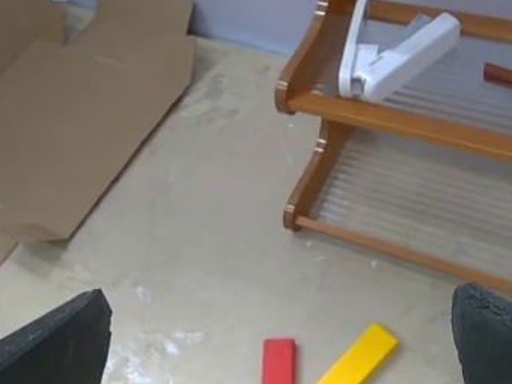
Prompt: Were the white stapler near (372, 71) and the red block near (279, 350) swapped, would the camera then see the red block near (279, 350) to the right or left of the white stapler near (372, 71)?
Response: Right.

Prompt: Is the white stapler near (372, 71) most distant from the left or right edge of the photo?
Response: Left.

